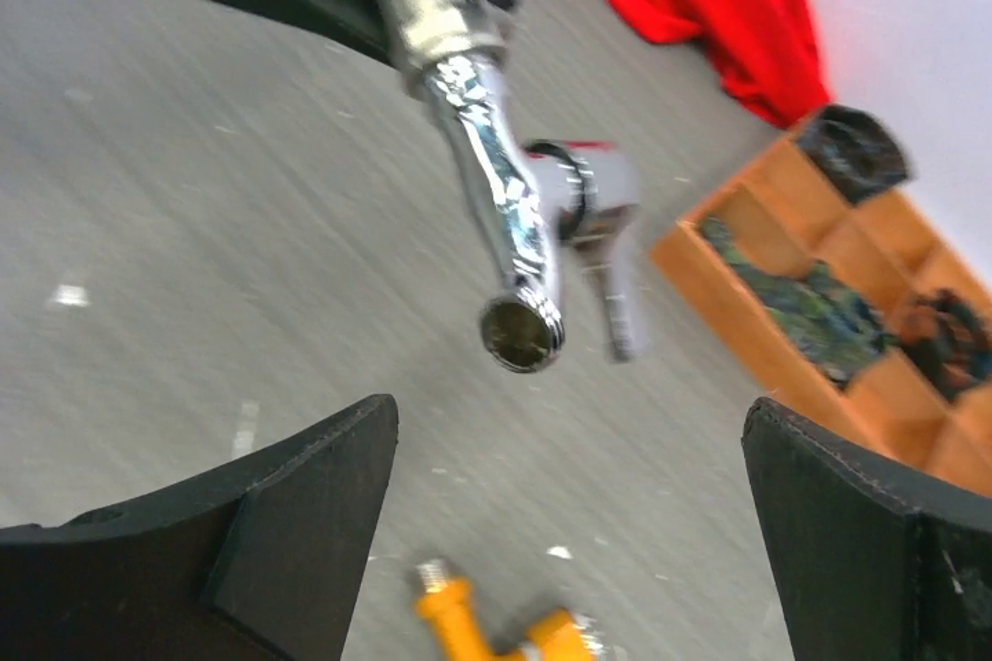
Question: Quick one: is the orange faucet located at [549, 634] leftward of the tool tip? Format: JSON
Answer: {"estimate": true}

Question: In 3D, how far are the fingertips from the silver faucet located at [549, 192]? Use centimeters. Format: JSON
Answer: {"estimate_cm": 5.3}

